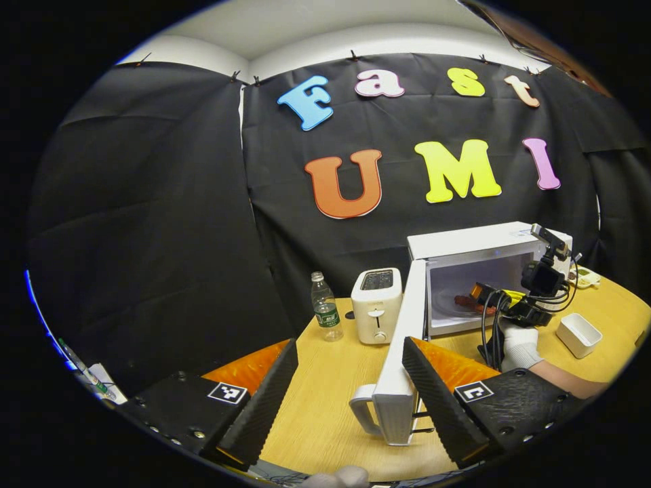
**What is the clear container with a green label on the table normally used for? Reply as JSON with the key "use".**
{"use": "holding drinking water or another beverage"}

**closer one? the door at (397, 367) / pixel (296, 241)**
the door at (397, 367)

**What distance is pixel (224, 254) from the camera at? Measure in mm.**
748 mm

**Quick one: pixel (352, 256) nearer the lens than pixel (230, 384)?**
no

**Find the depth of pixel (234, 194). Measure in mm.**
787 mm

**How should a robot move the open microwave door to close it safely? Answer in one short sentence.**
Push it gently by its handle along the arc of its hinge, keeping hands and cables out of the way.

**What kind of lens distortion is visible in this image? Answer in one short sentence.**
The image has strong fisheye distortion, with curved edges and dark corners.

